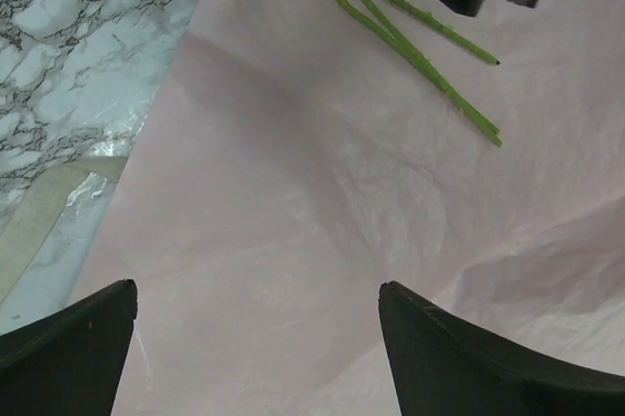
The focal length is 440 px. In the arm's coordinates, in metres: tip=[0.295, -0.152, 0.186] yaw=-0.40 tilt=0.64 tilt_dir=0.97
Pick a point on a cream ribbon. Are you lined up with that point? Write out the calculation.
Cream ribbon: at (28, 229)
Where the gripper would land, going straight down: (230, 204)
Error right in the image ≈ -0.138 m
Error up in the image ≈ -0.013 m
Image right, in the arm's axes = (cos(yaw), sin(yaw)) = (cos(-0.40), sin(-0.40)) = (0.921, -0.389)
Image up, in the arm's axes = (-sin(yaw), cos(yaw)) = (0.389, 0.921)
Move = error right × image right + error up × image up = -0.138 × (0.921, -0.389) + (-0.013) × (0.389, 0.921) = (-0.132, 0.042) m
Target = tip + move = (0.295, -0.152) + (-0.132, 0.042) = (0.163, -0.110) m
Distance to move = √((-0.132)² + 0.042²) = 0.139 m
Lined up (within 0.02 m)? 0.139 ≥ 0.02, so no
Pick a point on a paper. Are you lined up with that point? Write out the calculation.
Paper: at (301, 175)
Where the gripper would land, going straight down: (230, 204)
Error right in the image ≈ 0.052 m
Error up in the image ≈ 0.020 m
Image right, in the arm's axes = (cos(yaw), sin(yaw)) = (cos(-0.40), sin(-0.40)) = (0.921, -0.389)
Image up, in the arm's axes = (-sin(yaw), cos(yaw)) = (0.389, 0.921)
Move = error right × image right + error up × image up = 0.052 × (0.921, -0.389) + 0.020 × (0.389, 0.921) = (0.056, -0.002) m
Target = tip + move = (0.295, -0.152) + (0.056, -0.002) = (0.351, -0.154) m
Distance to move = √(0.056² + (-0.002)²) = 0.056 m
Lined up (within 0.02 m)? 0.056 ≥ 0.02, so no
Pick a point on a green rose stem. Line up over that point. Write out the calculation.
Green rose stem: at (396, 40)
Where the gripper would land, going straight down: (230, 204)
Error right in the image ≈ 0.116 m
Error up in the image ≈ 0.111 m
Image right, in the arm's axes = (cos(yaw), sin(yaw)) = (cos(-0.40), sin(-0.40)) = (0.921, -0.389)
Image up, in the arm's axes = (-sin(yaw), cos(yaw)) = (0.389, 0.921)
Move = error right × image right + error up × image up = 0.116 × (0.921, -0.389) + 0.111 × (0.389, 0.921) = (0.150, 0.057) m
Target = tip + move = (0.295, -0.152) + (0.150, 0.057) = (0.445, -0.095) m
Distance to move = √(0.150² + 0.057²) = 0.160 m
Lined up to begin with (within 0.02 m)? 0.160 ≥ 0.02, so no
